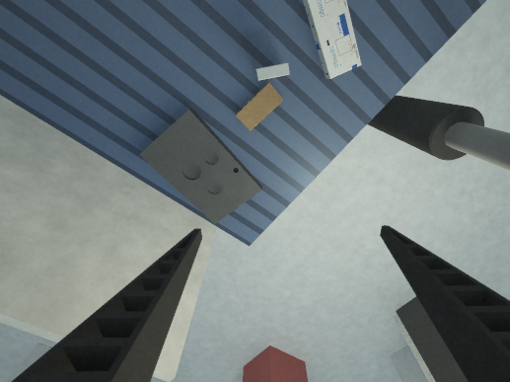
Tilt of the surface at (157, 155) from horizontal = 0 degrees
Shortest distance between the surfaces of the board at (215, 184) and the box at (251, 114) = 47 millimeters
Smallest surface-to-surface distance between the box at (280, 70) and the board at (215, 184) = 108 millimeters
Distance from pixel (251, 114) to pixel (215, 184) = 134 millimeters
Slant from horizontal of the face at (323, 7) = 0 degrees
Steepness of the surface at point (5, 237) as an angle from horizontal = 90 degrees
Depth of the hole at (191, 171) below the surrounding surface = 4 millimeters
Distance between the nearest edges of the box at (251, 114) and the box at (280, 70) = 6 millimeters
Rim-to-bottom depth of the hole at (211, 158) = 3 millimeters
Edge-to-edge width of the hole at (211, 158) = 23 millimeters
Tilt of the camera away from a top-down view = 27 degrees
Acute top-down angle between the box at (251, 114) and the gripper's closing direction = 41 degrees
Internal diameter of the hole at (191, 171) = 32 millimeters
